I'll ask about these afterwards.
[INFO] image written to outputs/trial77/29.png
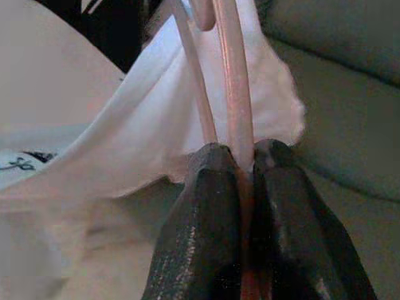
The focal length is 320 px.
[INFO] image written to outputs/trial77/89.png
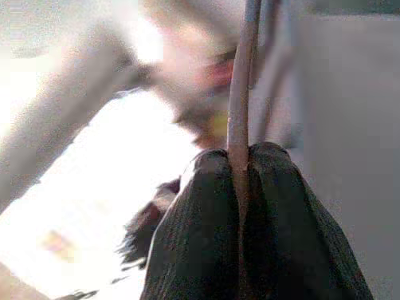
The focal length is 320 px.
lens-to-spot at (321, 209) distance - 2.5 in
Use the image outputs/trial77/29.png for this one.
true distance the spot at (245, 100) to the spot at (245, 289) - 1.9 in
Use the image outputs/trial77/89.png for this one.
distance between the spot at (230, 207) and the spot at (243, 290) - 0.7 in
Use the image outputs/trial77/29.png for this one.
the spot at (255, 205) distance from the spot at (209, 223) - 0.7 in
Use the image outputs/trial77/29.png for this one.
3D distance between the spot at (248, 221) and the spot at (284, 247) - 0.8 in
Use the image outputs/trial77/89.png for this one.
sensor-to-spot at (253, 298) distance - 2.7 in
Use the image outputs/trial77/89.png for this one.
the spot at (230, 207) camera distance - 2.8 in
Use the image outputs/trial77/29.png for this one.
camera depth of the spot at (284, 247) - 2.4 in
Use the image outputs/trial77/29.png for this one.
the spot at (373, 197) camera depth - 16.7 in
